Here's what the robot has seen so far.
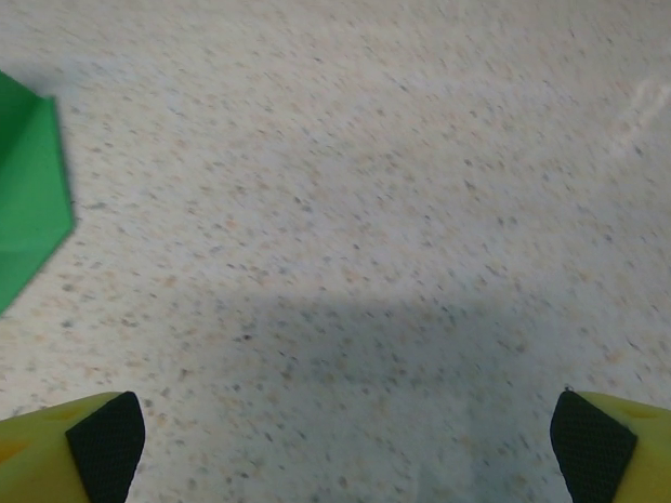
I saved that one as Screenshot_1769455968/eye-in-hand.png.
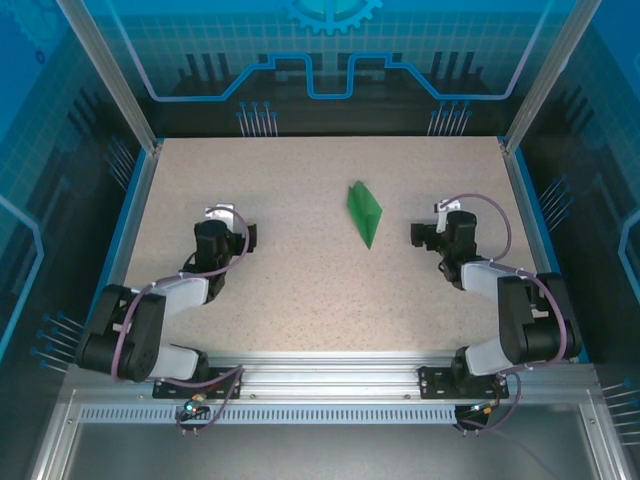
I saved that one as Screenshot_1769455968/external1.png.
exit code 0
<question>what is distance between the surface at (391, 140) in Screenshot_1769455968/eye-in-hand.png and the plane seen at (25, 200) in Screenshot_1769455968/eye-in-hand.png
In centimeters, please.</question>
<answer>18.6 centimetres.</answer>
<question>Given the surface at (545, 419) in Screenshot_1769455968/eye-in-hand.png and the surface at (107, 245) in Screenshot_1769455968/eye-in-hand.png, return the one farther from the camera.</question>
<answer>The surface at (107, 245) in Screenshot_1769455968/eye-in-hand.png.</answer>
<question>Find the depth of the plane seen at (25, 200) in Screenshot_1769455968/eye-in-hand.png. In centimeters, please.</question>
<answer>20.4 centimetres.</answer>
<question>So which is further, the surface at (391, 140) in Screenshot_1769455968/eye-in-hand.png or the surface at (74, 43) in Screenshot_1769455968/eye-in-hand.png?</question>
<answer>The surface at (74, 43) in Screenshot_1769455968/eye-in-hand.png.</answer>
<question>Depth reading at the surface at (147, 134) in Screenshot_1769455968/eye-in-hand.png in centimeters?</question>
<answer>23.2 centimetres.</answer>
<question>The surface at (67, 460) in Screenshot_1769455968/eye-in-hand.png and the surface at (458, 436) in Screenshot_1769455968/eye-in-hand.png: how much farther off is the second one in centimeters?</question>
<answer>8.3 centimetres.</answer>
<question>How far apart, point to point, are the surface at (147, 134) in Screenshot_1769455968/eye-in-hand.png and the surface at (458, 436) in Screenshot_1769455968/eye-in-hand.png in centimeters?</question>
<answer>21.3 centimetres.</answer>
